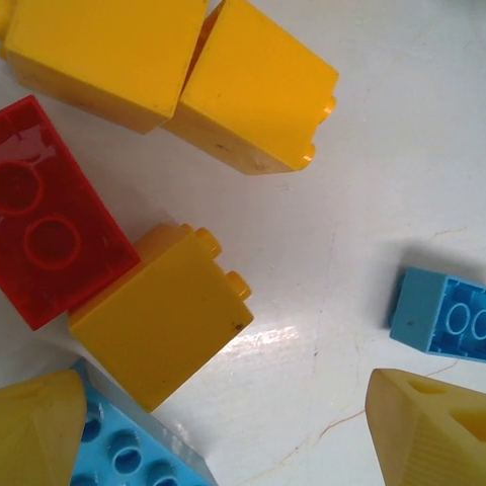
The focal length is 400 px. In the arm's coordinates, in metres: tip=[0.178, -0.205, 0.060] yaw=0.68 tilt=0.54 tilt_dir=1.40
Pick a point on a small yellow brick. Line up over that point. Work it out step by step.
Small yellow brick: pixel (256, 95)
Spot straight below the gripper: (202, 367)
Gap right in the picture ≈ 0.016 m
Gap up in the picture ≈ 0.072 m
Picture right, in the arm's axes = (cos(yaw), sin(yaw)) = (cos(0.68), sin(0.68)) = (0.778, 0.629)
Picture up, in the arm's axes = (-sin(yaw), cos(yaw)) = (-0.629, 0.778)
Move = gap right × picture right + gap up × picture up = 0.016 × (0.778, 0.629) + 0.072 × (-0.629, 0.778) = (-0.033, 0.066) m
New position = tip + move = (0.178, -0.205) + (-0.033, 0.066) = (0.145, -0.139) m
Length of the move = √((-0.033)² + 0.066²) = 0.074 m
Lined up already (within 0.02 m)? 0.074 ≥ 0.02, so no
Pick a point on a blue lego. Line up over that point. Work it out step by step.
Blue lego: pixel (446, 316)
Spot straight below the gripper: (202, 367)
Gap right in the picture ≈ 0.105 m
Gap up in the picture ≈ -0.002 m
Picture right, in the arm's axes = (cos(yaw), sin(yaw)) = (cos(0.68), sin(0.68)) = (0.778, 0.629)
Picture up, in the arm's axes = (-sin(yaw), cos(yaw)) = (-0.629, 0.778)
Move = gap right × picture right + gap up × picture up = 0.105 × (0.778, 0.629) + (-0.002) × (-0.629, 0.778) = (0.083, 0.064) m
New position = tip + move = (0.178, -0.205) + (0.083, 0.064) = (0.261, -0.141) m
Length of the move = √(0.083² + 0.064²) = 0.105 m
Lined up already (within 0.02 m)? 0.105 ≥ 0.02, so no
